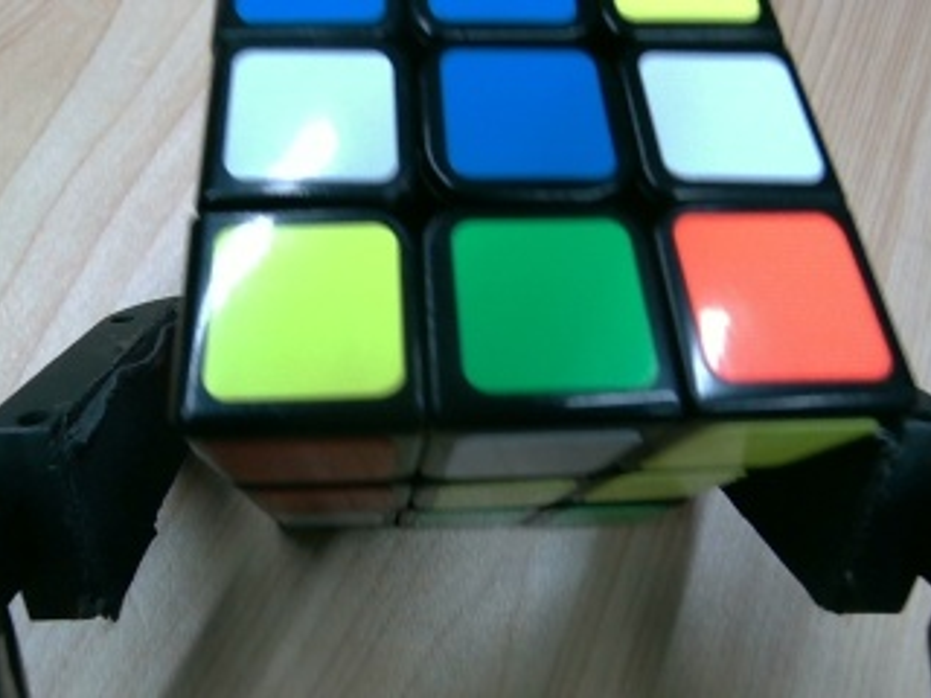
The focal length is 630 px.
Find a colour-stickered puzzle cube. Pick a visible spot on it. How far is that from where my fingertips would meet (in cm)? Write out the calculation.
Where the fingertips would meet: at (455, 360), depth ≈ 11.2 cm
Colour-stickered puzzle cube: at (536, 324), depth ≈ 5.4 cm
Ahead = object depth − fingertip depth = 5.4 − 11.2 = -5.8 cm
Right of the fingertips ≈ 0.2 cm
Down from the fingertips ≈ -0.4 cm
Distance = √(ahead² + right² + down²) = √((-5.8)² + 0.2² + (-0.4)²) = 5.8 cm
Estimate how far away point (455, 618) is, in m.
0.09
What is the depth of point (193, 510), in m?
0.10
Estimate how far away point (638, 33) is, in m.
0.07
